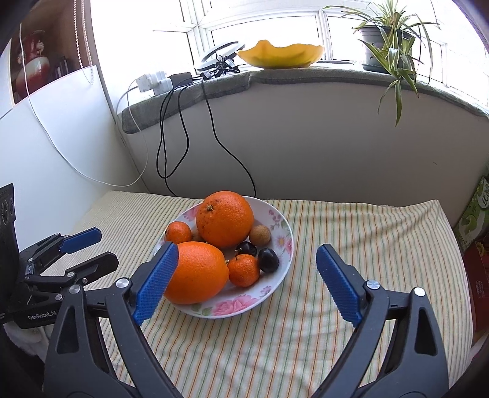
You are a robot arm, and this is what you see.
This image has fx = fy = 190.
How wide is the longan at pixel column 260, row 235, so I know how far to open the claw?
2.6 cm
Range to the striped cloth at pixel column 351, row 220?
23.6 cm
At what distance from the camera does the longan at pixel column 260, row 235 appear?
21.8 cm
